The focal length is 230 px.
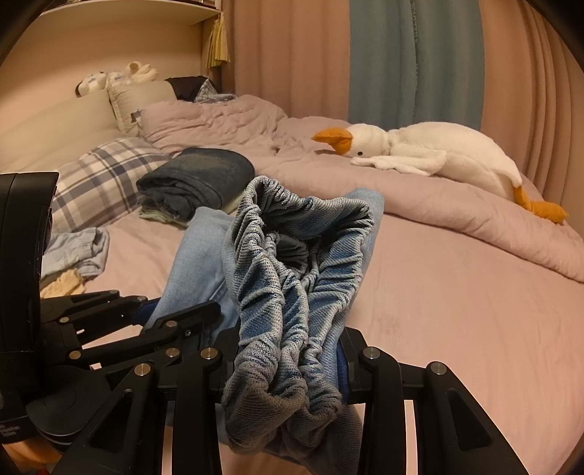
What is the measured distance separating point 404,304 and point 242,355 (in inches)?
8.95

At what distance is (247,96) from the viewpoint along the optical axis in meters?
1.00

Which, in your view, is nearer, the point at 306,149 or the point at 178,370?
the point at 178,370

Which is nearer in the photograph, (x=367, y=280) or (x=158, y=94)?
(x=367, y=280)

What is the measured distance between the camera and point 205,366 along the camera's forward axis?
0.217 ft

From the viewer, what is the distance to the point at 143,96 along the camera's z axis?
0.67 m

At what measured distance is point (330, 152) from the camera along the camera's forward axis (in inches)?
23.59

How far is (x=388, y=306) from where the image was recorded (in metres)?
0.24

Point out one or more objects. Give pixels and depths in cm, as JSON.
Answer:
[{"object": "bunched elastic waistband", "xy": [302, 264], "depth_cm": 12.0}]

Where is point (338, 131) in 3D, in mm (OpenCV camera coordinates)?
(131, -298, 589)

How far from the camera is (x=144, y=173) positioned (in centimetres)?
46.7

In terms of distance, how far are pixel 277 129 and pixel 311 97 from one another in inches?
14.13

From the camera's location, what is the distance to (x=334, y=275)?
11.0 cm

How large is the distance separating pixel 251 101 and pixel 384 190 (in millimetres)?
872

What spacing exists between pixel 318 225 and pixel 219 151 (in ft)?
1.41

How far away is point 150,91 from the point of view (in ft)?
2.33

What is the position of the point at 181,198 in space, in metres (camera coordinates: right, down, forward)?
(-0.194, -0.070, 0.367)

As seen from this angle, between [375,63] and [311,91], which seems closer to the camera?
[375,63]
